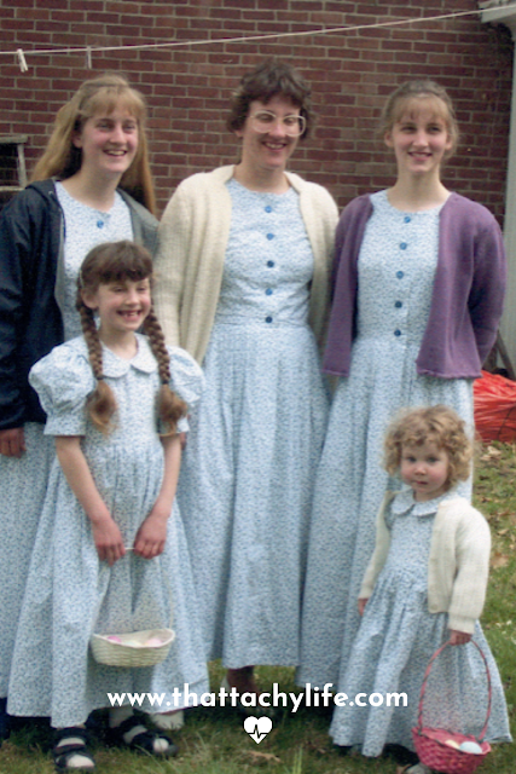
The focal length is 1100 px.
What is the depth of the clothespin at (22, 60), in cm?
718.4
